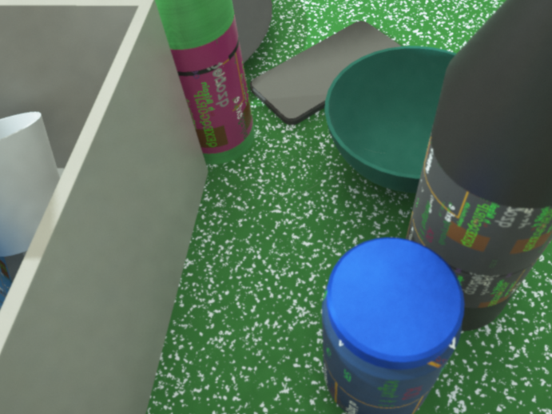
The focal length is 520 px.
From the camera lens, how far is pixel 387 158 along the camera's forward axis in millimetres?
436

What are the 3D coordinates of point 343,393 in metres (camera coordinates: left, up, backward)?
(-0.038, -0.106, -0.295)

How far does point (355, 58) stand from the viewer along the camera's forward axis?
50.3 centimetres

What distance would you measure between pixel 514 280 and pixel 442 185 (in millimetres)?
88

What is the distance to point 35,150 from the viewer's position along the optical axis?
0.350 m

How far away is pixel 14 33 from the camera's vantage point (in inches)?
13.26

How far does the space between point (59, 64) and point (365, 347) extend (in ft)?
0.913

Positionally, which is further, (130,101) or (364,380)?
(130,101)

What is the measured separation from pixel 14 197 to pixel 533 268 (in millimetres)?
365

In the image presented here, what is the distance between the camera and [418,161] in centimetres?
43.2

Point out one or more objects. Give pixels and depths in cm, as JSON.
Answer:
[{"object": "cup", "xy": [4, 181], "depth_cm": 33.6}, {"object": "jar", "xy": [388, 328], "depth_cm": 23.2}, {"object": "phone", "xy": [315, 72], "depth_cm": 49.7}]

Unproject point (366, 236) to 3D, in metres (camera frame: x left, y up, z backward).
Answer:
(-0.070, -0.022, -0.400)

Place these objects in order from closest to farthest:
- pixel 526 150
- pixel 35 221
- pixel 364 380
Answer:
pixel 526 150, pixel 364 380, pixel 35 221

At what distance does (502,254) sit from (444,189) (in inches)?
1.90

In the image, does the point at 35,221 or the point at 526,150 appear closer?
the point at 526,150

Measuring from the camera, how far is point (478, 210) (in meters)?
0.241

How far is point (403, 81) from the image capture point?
1.477 ft

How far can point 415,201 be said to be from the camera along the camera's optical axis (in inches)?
11.85
